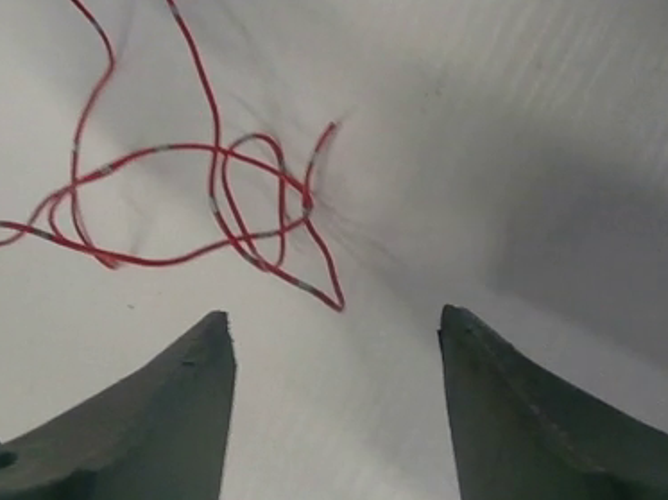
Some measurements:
**Question:** Between the surface at (181, 379) and the surface at (99, 117), which is further from where the shot was taken?
**Answer:** surface at (99, 117)

**Question:** Tell me how far it is between the surface at (99, 117) and the surface at (158, 310). Use mm. Leave out the unit.
**Answer:** 67

**Question:** Tell me the distance from the camera to the surface at (482, 101). Use mm. Leave out the unit.
**Answer:** 153

**Question:** How far into the scene is the surface at (158, 310), counting from the camera, in mm? Leave out the unit.
**Answer:** 229

**Question:** Depth-wise, how much farther is the surface at (110, 350) than the surface at (554, 133), in mm? Leave out the unit.
**Answer:** 102

**Question:** Let me know the depth of the surface at (471, 81). Use mm. Leave out the unit.
**Answer:** 154

**Question:** how far the surface at (181, 379) from the surface at (482, 101)
Use mm. Leave out the unit.
**Answer:** 90

**Question:** What's the spatial distance between the surface at (554, 133) and the surface at (110, 350), in mm? Leave out the unit.
**Answer:** 172

